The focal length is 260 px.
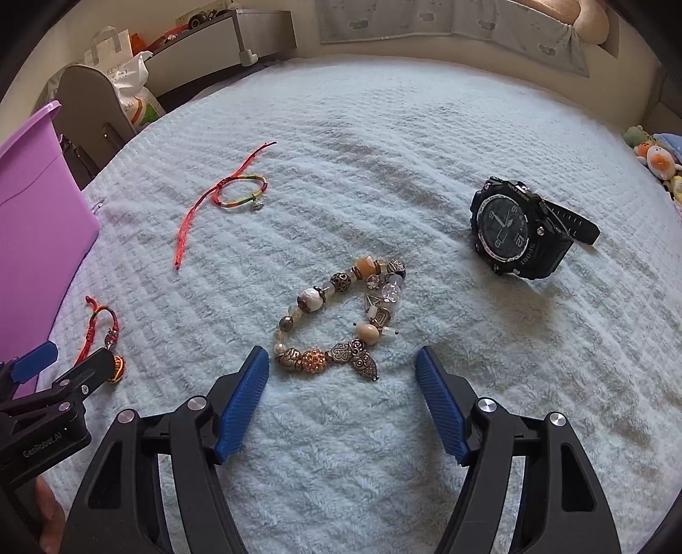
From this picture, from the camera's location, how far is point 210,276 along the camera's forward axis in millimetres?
151

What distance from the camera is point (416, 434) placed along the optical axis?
0.094 m

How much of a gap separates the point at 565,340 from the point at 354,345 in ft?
0.392

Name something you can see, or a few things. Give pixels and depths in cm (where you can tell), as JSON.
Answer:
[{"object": "black watch", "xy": [520, 230], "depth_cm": 11.2}, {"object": "white blanket", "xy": [384, 141], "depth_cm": 22.3}, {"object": "bead bracelet", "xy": [341, 324]}, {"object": "thin cord bracelet", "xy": [239, 192]}]

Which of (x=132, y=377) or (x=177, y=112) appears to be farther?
(x=177, y=112)

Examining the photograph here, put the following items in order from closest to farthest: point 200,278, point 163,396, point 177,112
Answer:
point 163,396, point 200,278, point 177,112

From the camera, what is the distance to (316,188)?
0.190m

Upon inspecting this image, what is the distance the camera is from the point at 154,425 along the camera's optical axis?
63 millimetres

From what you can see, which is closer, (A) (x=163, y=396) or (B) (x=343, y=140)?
(A) (x=163, y=396)

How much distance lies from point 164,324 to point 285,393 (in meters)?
0.091

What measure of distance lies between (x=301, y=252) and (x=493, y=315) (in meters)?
0.115

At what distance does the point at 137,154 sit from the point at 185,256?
41.2cm

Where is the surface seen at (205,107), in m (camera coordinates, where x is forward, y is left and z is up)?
(0.433, 0.318, 0.425)

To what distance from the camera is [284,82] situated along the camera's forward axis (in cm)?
46.1

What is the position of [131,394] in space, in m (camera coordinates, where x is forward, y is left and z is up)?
(0.108, 0.126, -0.062)

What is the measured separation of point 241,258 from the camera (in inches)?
6.18

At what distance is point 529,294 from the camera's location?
123 millimetres

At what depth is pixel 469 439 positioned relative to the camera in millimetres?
61
